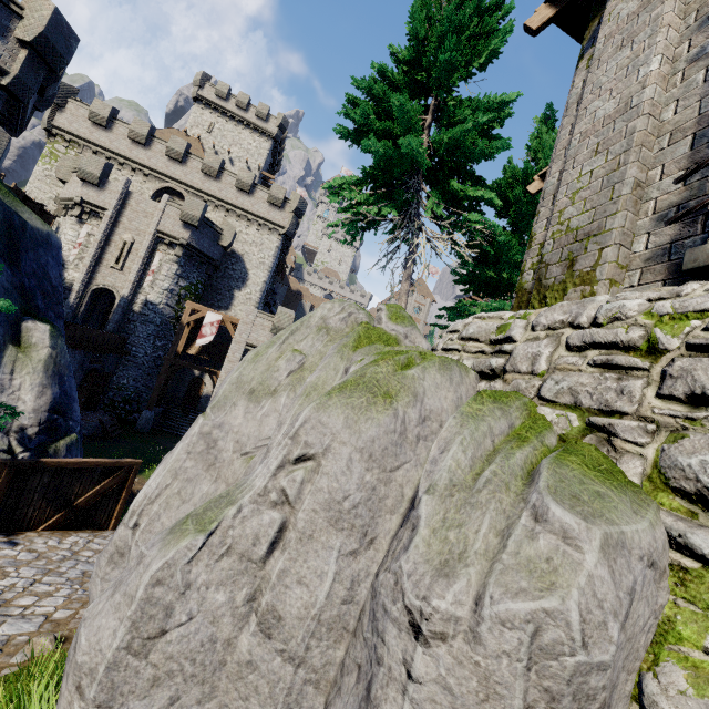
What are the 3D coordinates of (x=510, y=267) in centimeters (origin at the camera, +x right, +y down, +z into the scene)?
(531, -296, 1209)

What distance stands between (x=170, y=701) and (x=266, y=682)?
1.77 ft

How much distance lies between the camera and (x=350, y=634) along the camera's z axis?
218cm

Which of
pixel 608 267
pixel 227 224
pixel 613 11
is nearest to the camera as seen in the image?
pixel 608 267

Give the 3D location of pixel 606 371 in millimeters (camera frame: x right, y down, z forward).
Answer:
(1969, 134, 2770)

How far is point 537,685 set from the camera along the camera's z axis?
1408 millimetres

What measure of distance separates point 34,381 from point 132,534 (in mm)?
10595

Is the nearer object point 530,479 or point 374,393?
point 530,479

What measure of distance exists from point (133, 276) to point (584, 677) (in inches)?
1209

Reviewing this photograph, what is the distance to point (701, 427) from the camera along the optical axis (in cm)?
209

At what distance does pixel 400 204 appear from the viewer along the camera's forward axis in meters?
9.97

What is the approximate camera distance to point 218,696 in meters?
2.11

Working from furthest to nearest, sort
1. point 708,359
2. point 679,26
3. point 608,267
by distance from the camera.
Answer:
1. point 679,26
2. point 608,267
3. point 708,359

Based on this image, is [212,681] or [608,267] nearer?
[212,681]

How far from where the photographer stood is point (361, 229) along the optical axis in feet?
38.2

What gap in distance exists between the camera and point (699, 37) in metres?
3.62

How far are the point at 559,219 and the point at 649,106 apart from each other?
126 cm

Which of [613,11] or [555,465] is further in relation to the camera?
[613,11]

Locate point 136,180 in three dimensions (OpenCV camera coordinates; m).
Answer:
(-18.63, -14.93, 30.34)

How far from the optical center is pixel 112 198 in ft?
84.6

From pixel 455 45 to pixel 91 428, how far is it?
24310 mm

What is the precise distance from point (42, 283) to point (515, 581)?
62.9 ft

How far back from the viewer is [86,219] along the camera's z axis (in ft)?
84.1
